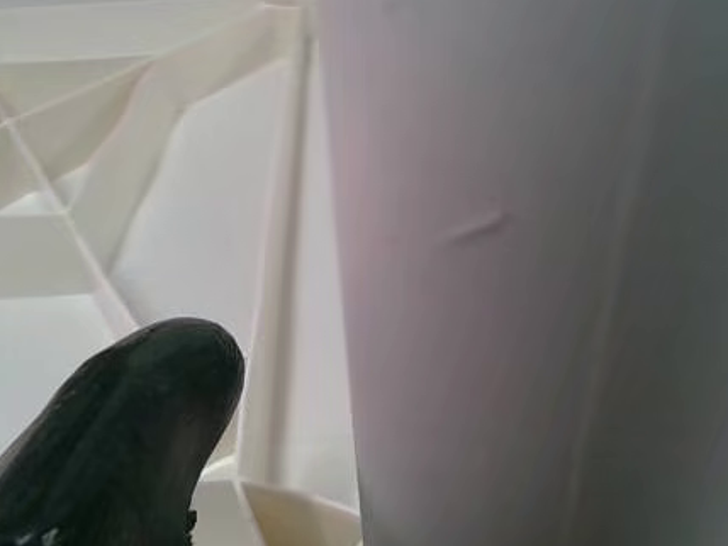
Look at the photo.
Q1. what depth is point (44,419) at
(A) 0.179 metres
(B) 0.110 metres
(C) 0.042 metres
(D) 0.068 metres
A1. D

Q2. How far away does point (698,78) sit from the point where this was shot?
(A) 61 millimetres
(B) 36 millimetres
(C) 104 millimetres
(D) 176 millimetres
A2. B

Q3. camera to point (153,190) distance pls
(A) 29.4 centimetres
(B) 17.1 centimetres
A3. A

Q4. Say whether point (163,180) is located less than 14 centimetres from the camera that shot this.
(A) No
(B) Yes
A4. A

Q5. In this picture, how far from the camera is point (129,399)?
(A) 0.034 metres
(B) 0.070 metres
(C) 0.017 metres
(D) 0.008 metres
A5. B

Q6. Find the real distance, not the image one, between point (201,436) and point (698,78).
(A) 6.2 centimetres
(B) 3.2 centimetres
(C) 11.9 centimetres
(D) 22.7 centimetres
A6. A

